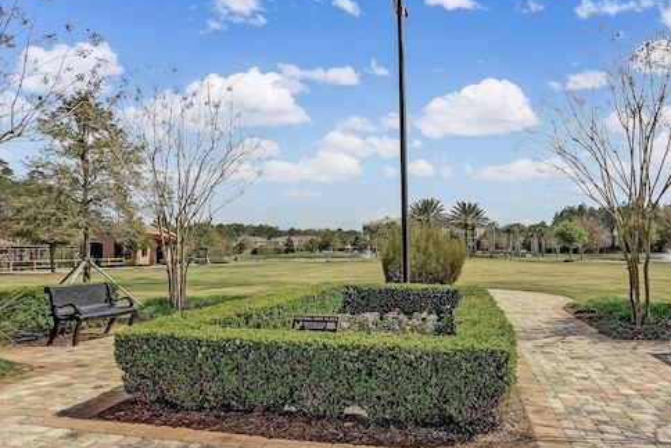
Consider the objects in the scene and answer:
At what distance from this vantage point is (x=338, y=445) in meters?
3.58

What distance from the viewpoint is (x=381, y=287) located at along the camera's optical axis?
32.3ft

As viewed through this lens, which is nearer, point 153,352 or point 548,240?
point 153,352

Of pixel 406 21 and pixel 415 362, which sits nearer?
pixel 415 362

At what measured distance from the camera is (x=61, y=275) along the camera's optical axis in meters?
30.4

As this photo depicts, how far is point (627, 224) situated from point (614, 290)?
10.2 m

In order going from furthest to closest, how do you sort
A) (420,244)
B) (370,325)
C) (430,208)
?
(430,208) > (420,244) > (370,325)

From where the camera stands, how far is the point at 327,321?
5.03 m

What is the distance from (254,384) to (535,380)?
10.9 ft

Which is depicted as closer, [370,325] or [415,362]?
[415,362]

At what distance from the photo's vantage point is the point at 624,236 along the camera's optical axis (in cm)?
923

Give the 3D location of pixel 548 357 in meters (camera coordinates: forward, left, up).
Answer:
(6.80, -3.00, -1.88)

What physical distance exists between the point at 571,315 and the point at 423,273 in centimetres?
467

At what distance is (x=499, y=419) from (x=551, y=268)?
114ft

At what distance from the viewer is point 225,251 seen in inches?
2322

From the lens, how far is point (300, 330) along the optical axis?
486cm

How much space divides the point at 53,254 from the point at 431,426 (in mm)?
35964

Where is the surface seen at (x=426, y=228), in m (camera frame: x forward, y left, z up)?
(15.83, -2.94, -0.14)

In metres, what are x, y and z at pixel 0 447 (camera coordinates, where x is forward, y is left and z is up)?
(3.70, 2.46, -1.65)

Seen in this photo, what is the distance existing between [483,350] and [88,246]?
58.1 feet

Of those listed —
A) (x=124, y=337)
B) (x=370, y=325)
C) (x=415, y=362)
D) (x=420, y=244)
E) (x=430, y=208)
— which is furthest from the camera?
(x=430, y=208)

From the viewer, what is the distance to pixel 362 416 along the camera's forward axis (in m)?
4.04

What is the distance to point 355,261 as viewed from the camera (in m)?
52.5
